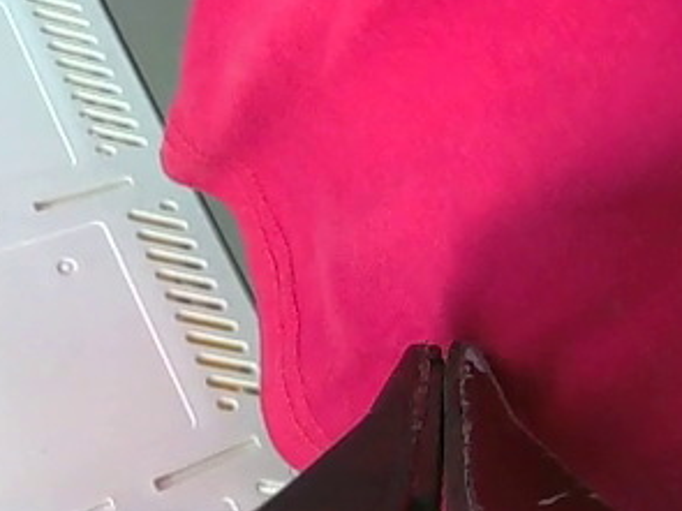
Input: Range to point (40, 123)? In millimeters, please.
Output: 257 millimeters
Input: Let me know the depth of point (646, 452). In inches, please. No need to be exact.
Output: 4 inches
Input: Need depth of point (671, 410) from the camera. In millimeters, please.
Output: 106 millimeters
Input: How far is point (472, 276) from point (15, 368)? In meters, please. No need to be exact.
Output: 0.13 meters
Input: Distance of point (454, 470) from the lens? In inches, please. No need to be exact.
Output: 4 inches
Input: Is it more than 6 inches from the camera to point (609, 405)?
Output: no
